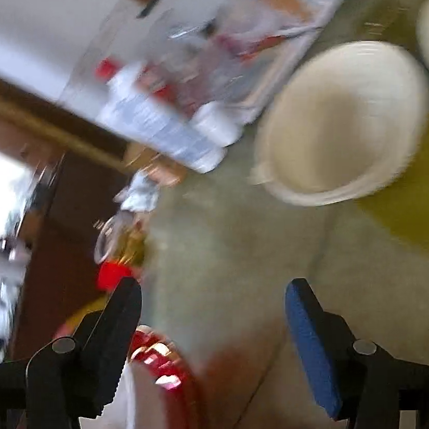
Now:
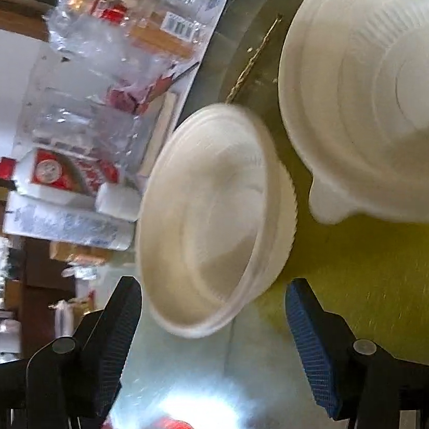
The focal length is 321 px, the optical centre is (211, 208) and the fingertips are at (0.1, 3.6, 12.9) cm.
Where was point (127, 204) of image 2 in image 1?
[223, 128]
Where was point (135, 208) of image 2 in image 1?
[230, 133]
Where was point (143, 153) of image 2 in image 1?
[249, 87]
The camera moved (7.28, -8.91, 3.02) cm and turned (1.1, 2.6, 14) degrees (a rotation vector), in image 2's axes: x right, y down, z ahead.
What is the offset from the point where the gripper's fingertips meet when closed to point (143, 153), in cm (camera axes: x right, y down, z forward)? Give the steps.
Same point in image 1: (249, 87)
Lens distortion: too large to triangulate
Estimated depth ≈ 36.3 cm
Right of the camera ≈ -7.9 cm
Down from the camera ≈ -6.4 cm
From the fingertips = (right, down, depth) - fingertips = (-7.9, -6.4, 36.3) - (0.1, 3.6, 12.9) = (-8.0, -10.0, 23.4) cm
Would the fingertips close on that exact spot? no
